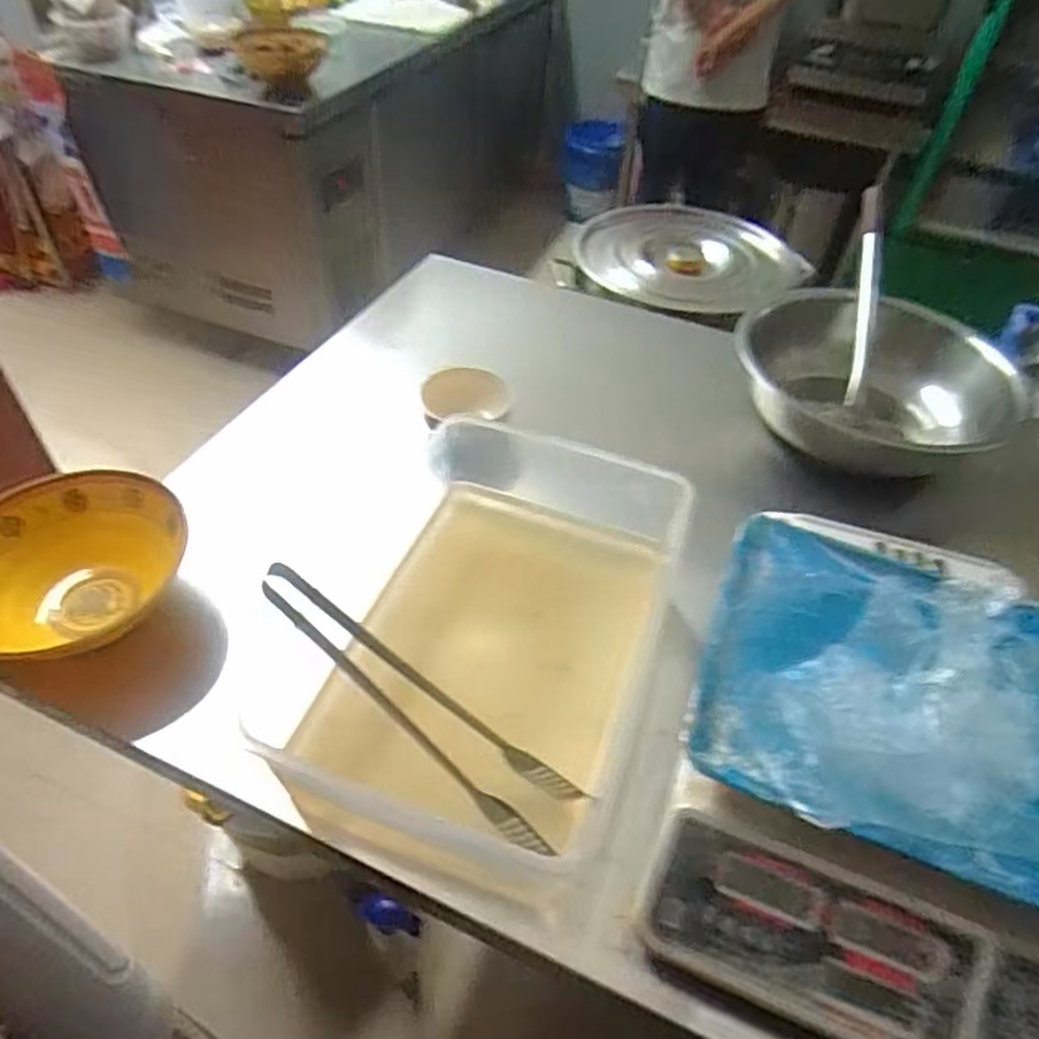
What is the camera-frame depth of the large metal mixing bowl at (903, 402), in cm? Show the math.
Opposite edges: (737, 354), (1033, 404)
Actual size across the view ≈ 35.2 cm
Apparent size = √((1033 − 737)² + (404 − 354)²) = 300 px
Focal length ≈ 720 px
Depth = focal length × actual size / apparent size = 720 × 35.2 / 300 = 84.5 cm
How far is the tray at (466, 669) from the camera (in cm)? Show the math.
Opposite edges: (512, 427), (397, 879)
Actual size across the view ≈ 38.2 cm
Apparent size = √((512 − 397)² + (879 − 427)²) = 466 px
Depth = focal length × actual size / apparent size = 720 × 38.2 / 466 = 59.0 cm
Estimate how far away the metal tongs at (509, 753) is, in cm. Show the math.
Opposite edges: (269, 566), (577, 801)
Actual size across the view ≈ 27.4 cm
Apparent size = √((577 − 269)² + (801 − 566)²) = 387 px
Depth = focal length × actual size / apparent size = 720 × 27.4 / 387 = 51.0 cm
